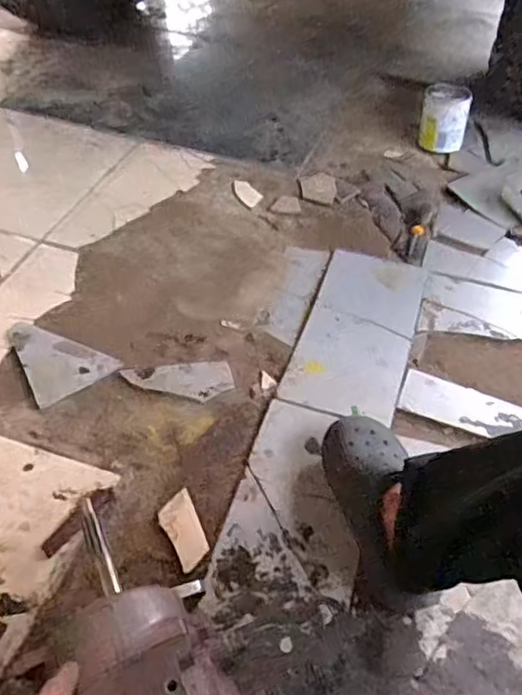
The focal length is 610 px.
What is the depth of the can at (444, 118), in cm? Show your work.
Edge pixels: (449, 83), (437, 154)
True size ≈ 17.5 cm
Size in the image = √((449 - 437)² + (154 - 83)²) = 72 px
Depth = focal length · true size / size in the image = 610 · 17.5 / 72 = 148.3 cm
